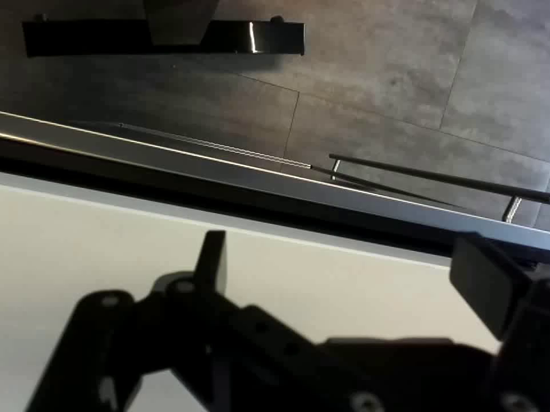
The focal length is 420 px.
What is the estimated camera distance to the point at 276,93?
1131 mm

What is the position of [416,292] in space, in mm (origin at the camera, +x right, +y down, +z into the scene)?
(115, 71, 348)

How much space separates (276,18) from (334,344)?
1.044m

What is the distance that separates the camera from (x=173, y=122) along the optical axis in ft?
3.516

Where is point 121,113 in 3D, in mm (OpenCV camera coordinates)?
(-382, -232, 1033)

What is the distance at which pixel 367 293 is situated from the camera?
336mm

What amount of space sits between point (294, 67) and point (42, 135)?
36.13 inches

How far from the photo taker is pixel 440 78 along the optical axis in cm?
125.2

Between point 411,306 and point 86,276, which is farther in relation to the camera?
point 411,306

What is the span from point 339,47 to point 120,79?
0.582 metres

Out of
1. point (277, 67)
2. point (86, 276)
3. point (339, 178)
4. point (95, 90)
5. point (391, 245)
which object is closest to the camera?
point (86, 276)

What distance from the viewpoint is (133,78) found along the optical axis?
102.3 cm

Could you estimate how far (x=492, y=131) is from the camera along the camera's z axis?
1.333 meters

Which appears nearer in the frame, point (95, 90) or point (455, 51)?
point (95, 90)

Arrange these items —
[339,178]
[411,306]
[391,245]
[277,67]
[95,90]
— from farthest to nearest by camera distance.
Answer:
1. [339,178]
2. [277,67]
3. [95,90]
4. [391,245]
5. [411,306]

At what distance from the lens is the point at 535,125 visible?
4.492ft

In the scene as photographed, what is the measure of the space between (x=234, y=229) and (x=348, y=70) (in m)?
0.984

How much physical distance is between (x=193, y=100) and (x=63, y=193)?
852 millimetres

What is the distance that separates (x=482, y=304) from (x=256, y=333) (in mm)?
90

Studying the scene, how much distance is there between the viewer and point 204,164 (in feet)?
1.085

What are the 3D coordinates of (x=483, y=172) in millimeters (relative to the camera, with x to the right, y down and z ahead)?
(658, -106, 1355)

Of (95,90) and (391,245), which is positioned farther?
(95,90)

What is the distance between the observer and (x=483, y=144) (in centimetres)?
133.4
